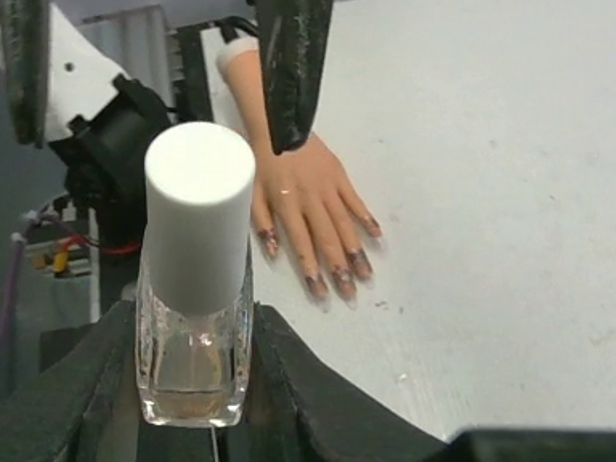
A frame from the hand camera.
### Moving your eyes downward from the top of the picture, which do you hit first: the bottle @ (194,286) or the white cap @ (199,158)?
the white cap

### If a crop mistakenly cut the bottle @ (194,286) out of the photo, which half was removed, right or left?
left

